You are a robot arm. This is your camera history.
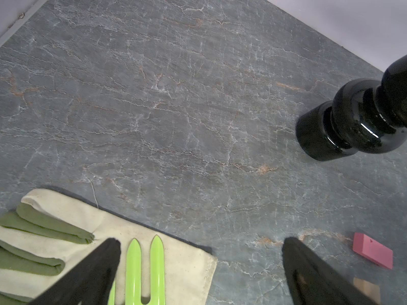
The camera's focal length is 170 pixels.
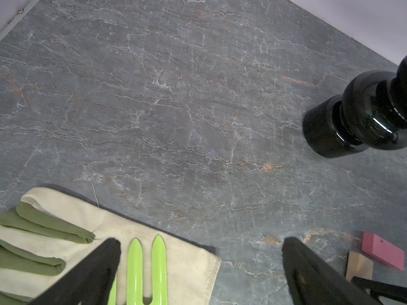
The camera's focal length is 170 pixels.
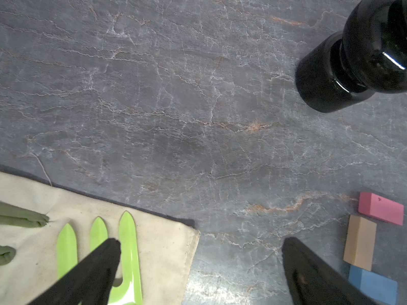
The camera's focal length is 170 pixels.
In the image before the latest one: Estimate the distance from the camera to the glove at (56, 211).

Depth: 18.6 cm.

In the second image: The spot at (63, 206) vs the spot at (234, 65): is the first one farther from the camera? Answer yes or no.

no

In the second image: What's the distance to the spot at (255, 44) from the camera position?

Approximately 32.4 cm.

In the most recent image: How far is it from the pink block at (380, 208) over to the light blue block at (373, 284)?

The distance is about 9.2 cm.

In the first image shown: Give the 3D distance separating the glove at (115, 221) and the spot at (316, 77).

That's roughly 44.1 cm.

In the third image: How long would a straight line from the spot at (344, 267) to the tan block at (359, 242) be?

Approximately 3.8 cm.

